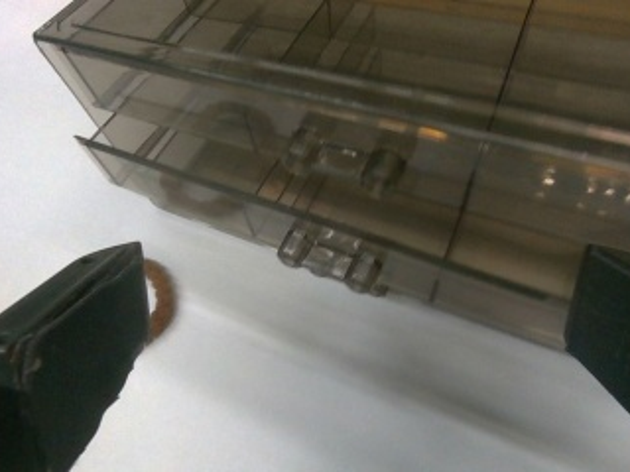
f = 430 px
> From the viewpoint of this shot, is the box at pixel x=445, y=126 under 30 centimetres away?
Yes
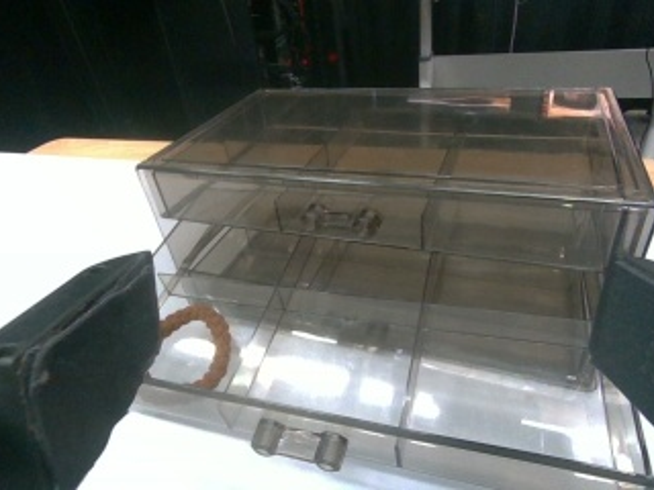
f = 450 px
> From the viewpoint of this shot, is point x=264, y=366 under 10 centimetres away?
No
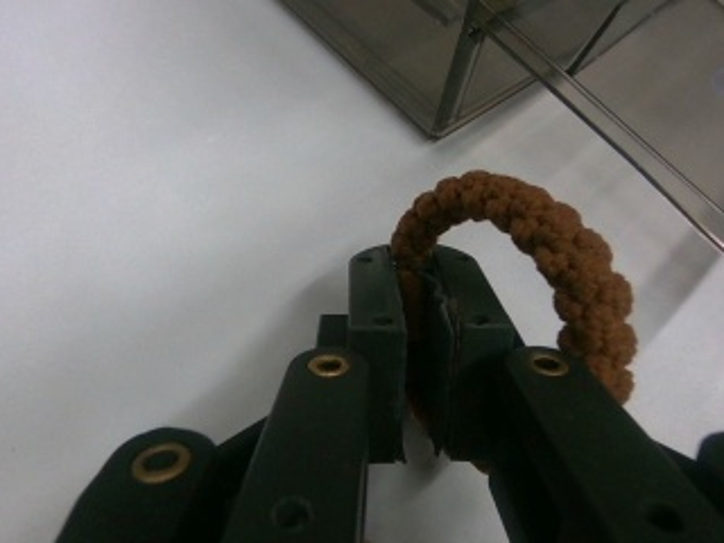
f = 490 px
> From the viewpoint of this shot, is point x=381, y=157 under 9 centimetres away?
No
